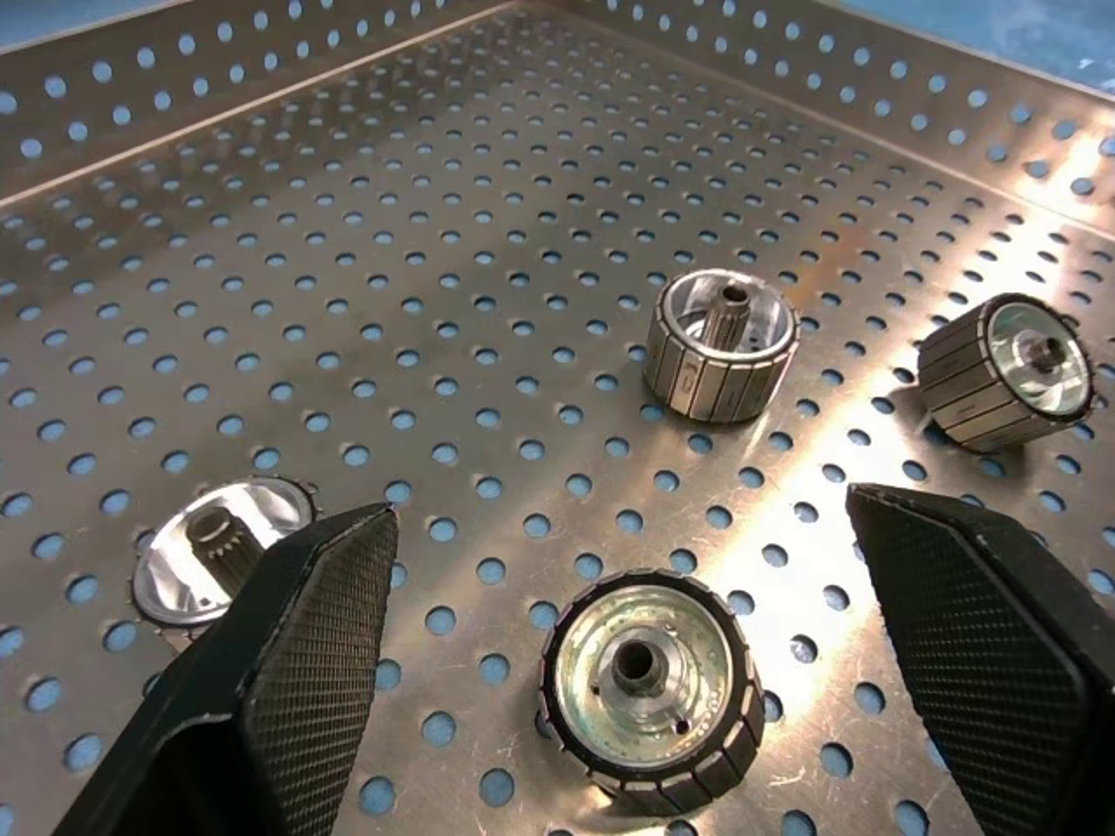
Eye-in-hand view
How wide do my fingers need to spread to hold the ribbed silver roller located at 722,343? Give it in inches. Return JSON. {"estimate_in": 1.6}
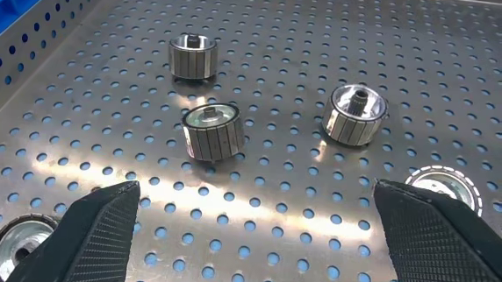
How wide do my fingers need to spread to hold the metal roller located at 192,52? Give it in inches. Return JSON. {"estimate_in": 1.5}
